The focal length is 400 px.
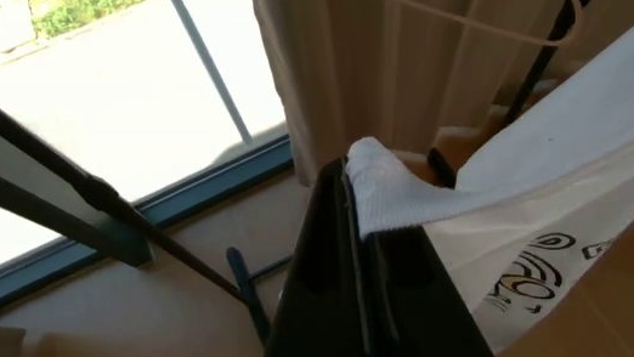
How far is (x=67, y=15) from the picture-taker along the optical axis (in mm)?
774

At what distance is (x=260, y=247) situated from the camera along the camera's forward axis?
1274 mm

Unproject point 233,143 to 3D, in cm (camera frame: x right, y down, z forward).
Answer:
(-27.0, -11.2, 129.5)

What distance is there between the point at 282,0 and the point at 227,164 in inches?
31.87

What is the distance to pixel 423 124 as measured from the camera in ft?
3.791

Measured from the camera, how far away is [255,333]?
1156 millimetres

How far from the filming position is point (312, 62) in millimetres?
756

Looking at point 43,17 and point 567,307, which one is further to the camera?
point 567,307

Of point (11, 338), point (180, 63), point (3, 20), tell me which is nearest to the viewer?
point (3, 20)

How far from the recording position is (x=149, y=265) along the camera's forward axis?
1.281 meters

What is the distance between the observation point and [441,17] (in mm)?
810

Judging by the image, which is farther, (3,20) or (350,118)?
(350,118)

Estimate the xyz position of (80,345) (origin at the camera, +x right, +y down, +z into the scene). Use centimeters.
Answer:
(-71.5, 50.7, 118.7)

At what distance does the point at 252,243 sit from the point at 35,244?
67.2 centimetres

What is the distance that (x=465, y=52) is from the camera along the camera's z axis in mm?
1042

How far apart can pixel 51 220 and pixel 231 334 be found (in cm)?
56.9

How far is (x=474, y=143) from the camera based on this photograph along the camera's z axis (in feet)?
4.468

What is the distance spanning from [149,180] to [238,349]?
0.578 m

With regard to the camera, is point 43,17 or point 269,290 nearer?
point 43,17

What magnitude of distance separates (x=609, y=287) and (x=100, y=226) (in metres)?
1.474

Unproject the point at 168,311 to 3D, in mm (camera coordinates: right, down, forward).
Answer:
(-457, 410, 1208)

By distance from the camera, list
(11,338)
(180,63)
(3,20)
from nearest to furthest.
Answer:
1. (3,20)
2. (180,63)
3. (11,338)

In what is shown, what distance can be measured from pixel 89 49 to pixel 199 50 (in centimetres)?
22.8
